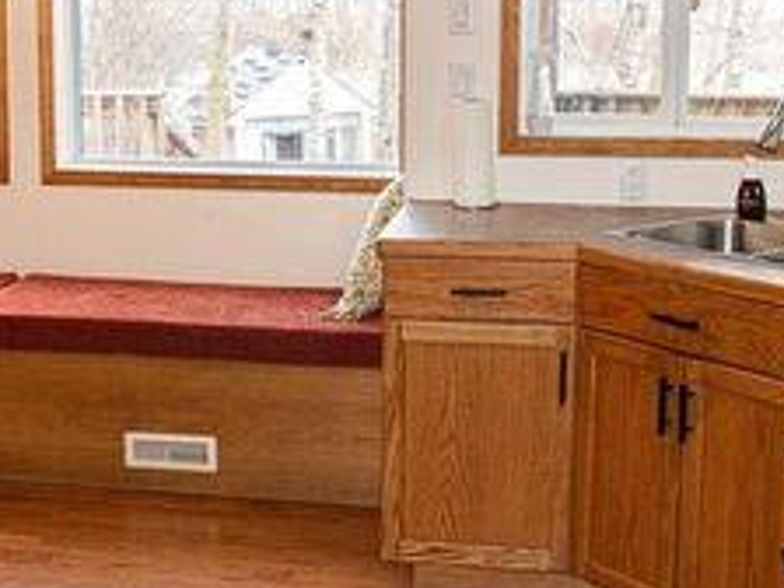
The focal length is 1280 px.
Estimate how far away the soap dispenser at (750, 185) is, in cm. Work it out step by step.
Opposite edges: (750, 156), (750, 222)
Actual size: about 16.7 cm
Size in pixels = 222 - 156 = 66 px
Distance = focal length * actual size / size in pixels = 1280 * 16.7 / 66 = 323.9 cm
